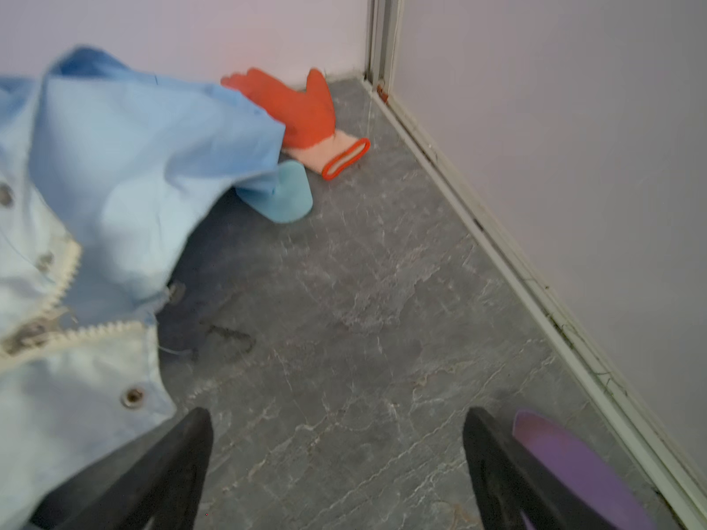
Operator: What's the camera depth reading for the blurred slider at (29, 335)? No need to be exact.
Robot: around 13 cm
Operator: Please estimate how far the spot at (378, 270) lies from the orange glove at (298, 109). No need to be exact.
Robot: around 21 cm
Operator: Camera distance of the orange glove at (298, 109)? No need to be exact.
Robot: around 35 cm
